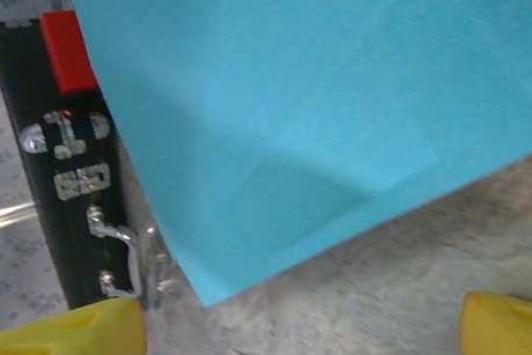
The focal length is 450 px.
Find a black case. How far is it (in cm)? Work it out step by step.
Location: (82, 256)
Endpoints: (30, 20), (108, 279)
Size in pixels = sqrt((108 - 30)**2 + (279 - 20)**2) = 270 px
True size ~ 27.2 cm
Depth = focal length * true size / size in pixels = 450 * 27.2 / 270 = 45.3 cm
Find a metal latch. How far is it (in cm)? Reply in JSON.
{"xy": [95, 216], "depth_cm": 39.7}
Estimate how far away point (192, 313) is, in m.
0.32
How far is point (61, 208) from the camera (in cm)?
37.7
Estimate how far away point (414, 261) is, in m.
0.11
